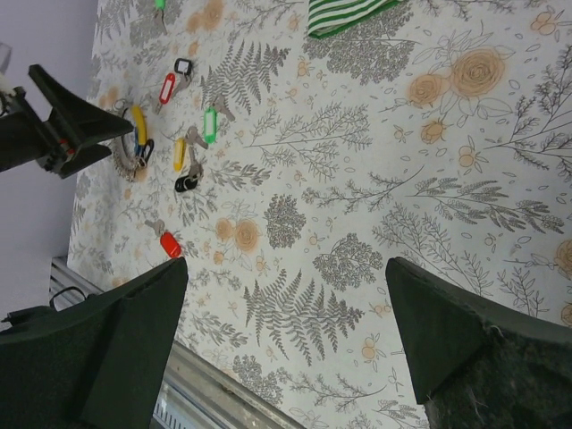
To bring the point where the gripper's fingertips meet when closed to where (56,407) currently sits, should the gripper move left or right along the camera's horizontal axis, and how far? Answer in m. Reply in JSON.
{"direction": "left", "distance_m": 0.045}

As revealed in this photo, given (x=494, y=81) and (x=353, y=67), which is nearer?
(x=494, y=81)

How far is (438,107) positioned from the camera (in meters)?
0.299

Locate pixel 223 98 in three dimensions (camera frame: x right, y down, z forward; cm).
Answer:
(-8.6, -15.8, 46.0)

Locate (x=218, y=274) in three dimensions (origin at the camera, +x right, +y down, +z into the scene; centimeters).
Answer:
(-9.2, 7.3, 45.6)

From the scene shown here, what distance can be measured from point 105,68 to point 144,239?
0.355 meters

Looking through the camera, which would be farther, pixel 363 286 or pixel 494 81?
pixel 363 286

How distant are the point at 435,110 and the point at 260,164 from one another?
0.201 m

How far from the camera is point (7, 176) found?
686 millimetres

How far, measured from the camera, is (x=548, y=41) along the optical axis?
0.254 metres

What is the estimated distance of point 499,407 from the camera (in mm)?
71

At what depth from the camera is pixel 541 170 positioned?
0.254 meters

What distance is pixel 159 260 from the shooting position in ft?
1.759

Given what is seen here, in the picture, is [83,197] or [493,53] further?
[83,197]

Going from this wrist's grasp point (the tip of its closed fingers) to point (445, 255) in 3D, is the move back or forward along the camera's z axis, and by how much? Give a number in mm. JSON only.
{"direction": "forward", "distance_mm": 142}

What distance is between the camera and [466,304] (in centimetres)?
9.1

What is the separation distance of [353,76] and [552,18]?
0.160m

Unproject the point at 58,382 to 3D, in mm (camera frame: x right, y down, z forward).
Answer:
(-44, 32, 67)

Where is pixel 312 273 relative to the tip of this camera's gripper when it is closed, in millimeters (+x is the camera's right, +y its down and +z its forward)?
(25, 39, 220)

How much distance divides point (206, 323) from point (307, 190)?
231 mm

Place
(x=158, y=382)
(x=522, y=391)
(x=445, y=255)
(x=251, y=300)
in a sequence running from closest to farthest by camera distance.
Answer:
1. (x=522, y=391)
2. (x=158, y=382)
3. (x=445, y=255)
4. (x=251, y=300)

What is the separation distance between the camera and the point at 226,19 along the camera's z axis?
46.3 centimetres

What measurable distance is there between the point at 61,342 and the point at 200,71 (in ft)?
1.606

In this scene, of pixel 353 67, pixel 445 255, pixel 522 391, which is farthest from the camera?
pixel 353 67

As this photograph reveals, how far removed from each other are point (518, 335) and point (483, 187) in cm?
24.3

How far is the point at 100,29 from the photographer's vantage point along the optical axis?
68.0cm

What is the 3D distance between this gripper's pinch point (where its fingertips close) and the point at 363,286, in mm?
205
